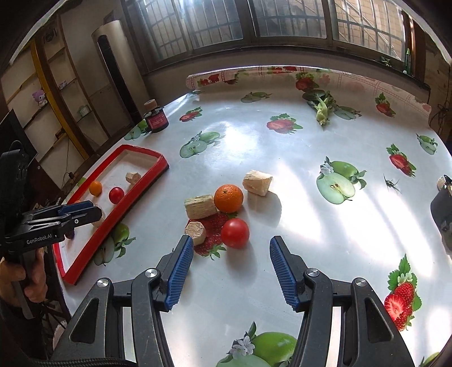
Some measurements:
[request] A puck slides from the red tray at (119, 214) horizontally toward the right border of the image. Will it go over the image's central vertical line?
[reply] Yes.
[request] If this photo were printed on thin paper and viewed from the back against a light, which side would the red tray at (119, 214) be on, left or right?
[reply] Right.
